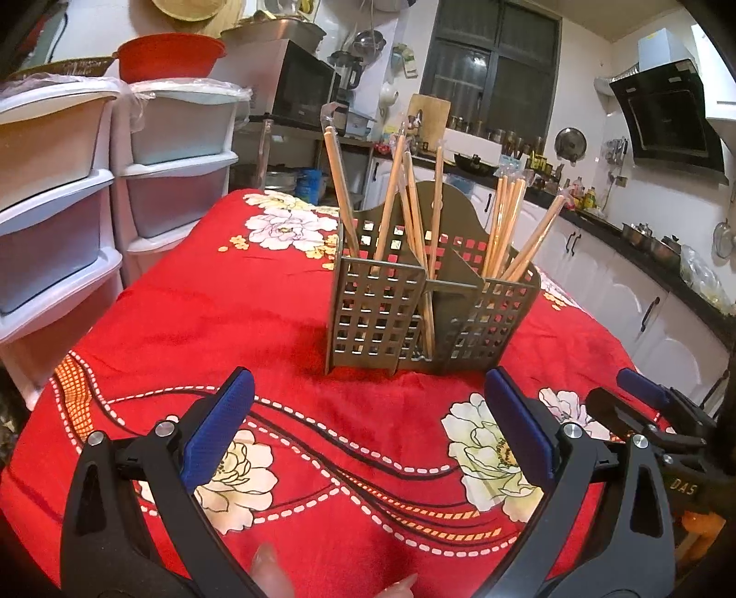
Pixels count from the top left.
Operator: Estimate how far point (254, 458) lies from the grey slotted utensil holder near (382, 313) in the physical scene. Answer in cm.
Robot: About 14.1cm.
Operator: Estimate the distance between the camera and point (597, 255). Answer in cm.
Robot: I'd estimate 96.5cm.
Operator: Checking: how far is point (480, 75) from my camera right now (cm)?
Robot: That's 178.3cm.
Operator: The grey slotted utensil holder near (382, 313): less than 40cm from camera? (yes/no)
Robot: yes
Operator: How far apart are point (597, 255) and point (588, 177) in real space, point to point (cm)?
Robot: My estimate is 133.7cm.
Operator: Is point (588, 177) in front of point (254, 458), as seen from the camera? (yes/no)
Robot: no
Operator: How much more distant from the viewpoint is point (371, 352) than point (375, 465) (cm)?
Robot: Approximately 7.3cm.
